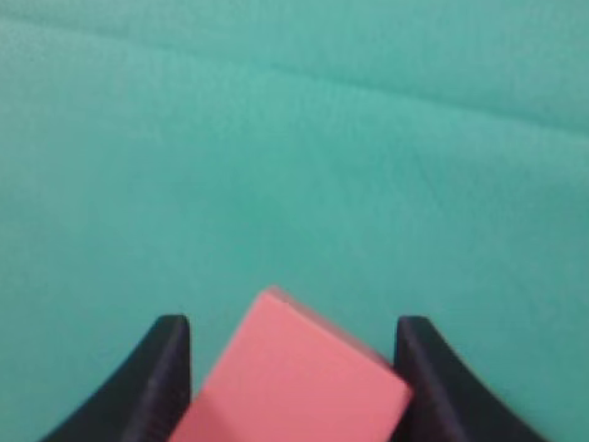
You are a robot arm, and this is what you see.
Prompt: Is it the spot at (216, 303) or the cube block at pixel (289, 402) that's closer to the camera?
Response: The cube block at pixel (289, 402) sits closer.

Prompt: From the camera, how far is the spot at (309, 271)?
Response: It's roughly 6.2 inches from the lens.

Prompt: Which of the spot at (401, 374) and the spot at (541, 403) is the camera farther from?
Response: the spot at (541, 403)

